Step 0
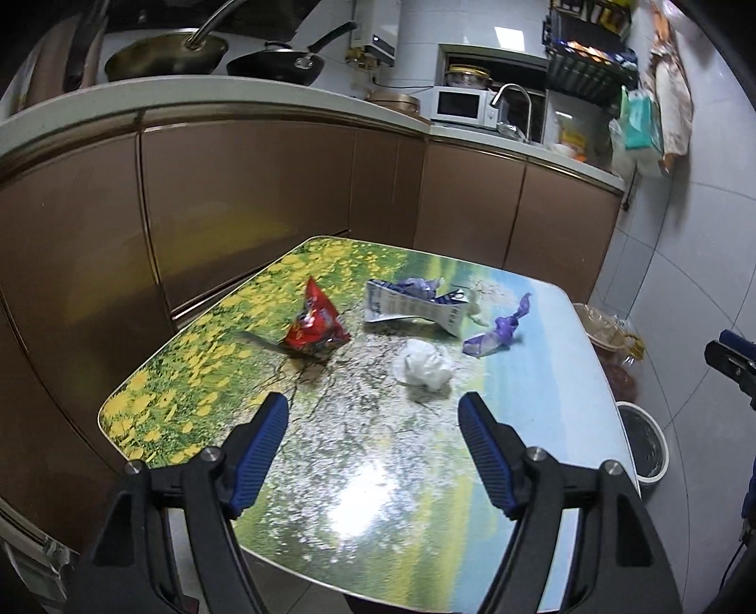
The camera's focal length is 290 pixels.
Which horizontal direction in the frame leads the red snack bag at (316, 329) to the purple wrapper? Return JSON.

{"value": "right"}

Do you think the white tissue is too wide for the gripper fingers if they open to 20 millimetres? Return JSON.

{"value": true}

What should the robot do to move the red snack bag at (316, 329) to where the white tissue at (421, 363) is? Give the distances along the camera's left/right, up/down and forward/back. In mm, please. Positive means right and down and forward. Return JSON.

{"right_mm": 100, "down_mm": 33, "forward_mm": 7}

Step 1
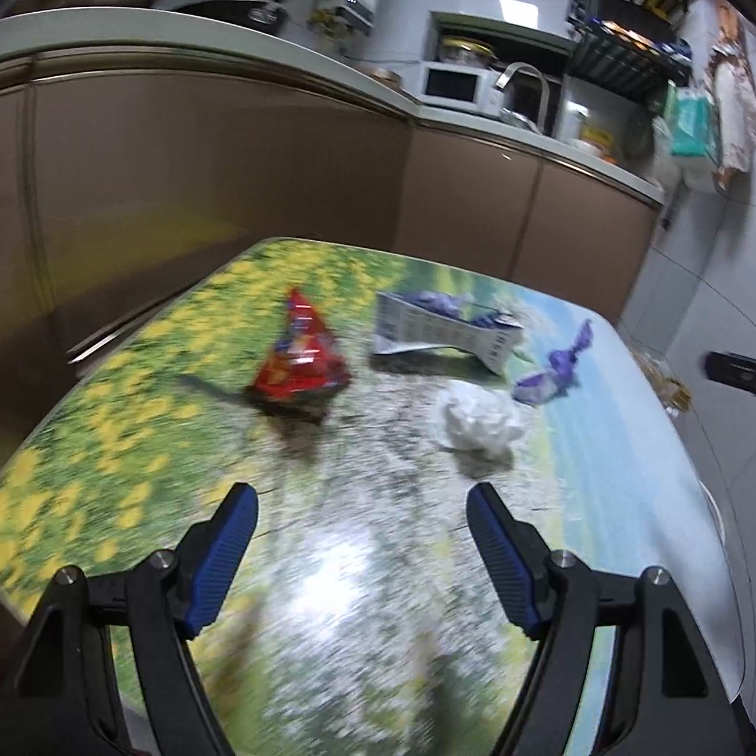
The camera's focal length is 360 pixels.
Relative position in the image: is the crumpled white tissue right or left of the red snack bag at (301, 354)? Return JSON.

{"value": "right"}

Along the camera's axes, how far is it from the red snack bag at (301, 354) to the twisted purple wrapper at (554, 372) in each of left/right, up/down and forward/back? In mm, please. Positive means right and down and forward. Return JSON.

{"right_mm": 209, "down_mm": 4, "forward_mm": 90}

